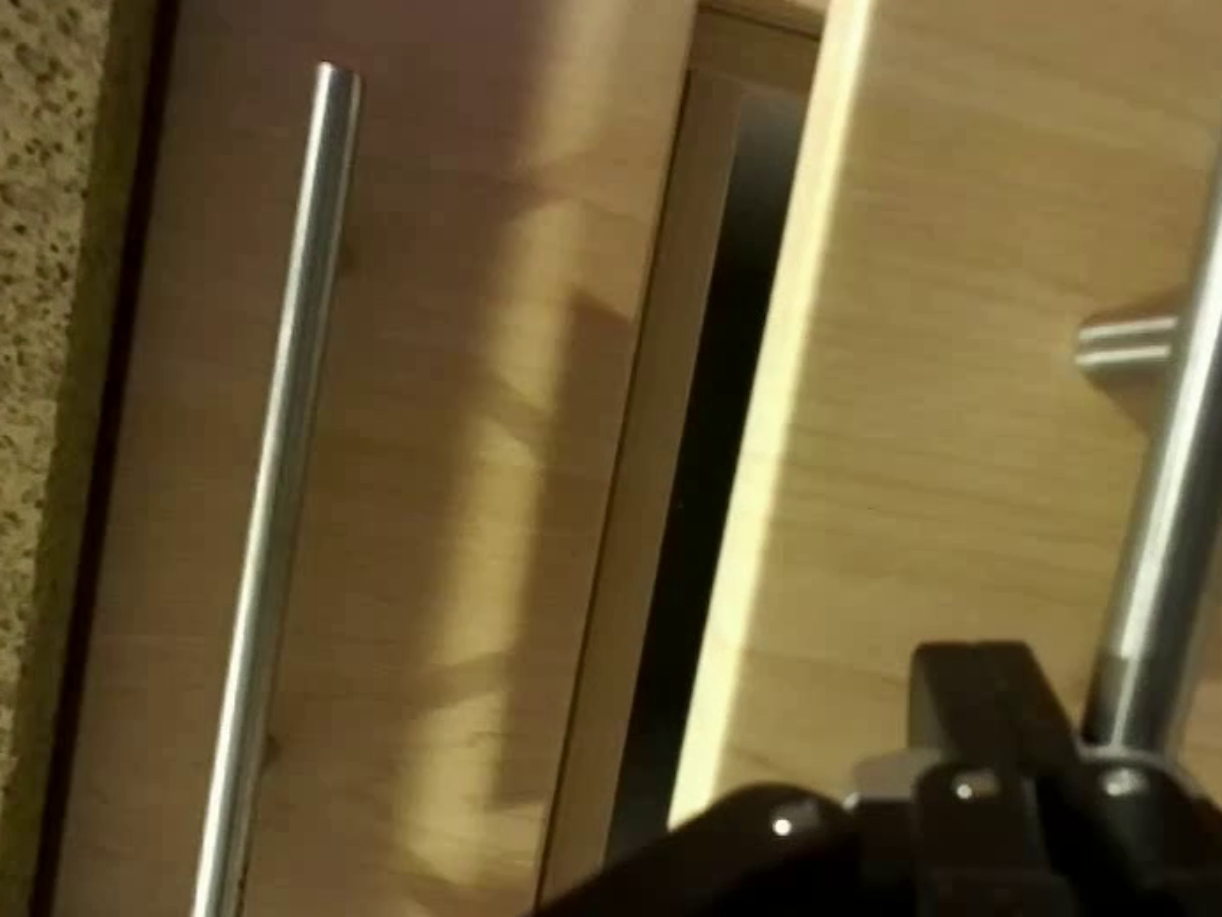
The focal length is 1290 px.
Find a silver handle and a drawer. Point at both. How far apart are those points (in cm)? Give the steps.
Silver handle: pixel (274, 515), depth ≈ 30.2 cm
Drawer: pixel (517, 57), depth ≈ 32.5 cm
Gap across the image ≈ 12.8 cm
Depth gap = 32.5 - 30.2 = 2.3 cm
Distance = √(gap across the image² + depth gap²) = √(12.8² + 2.3²) = 13.0 cm
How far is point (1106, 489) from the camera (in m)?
0.188
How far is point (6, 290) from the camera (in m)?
0.281
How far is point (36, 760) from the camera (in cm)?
31.4
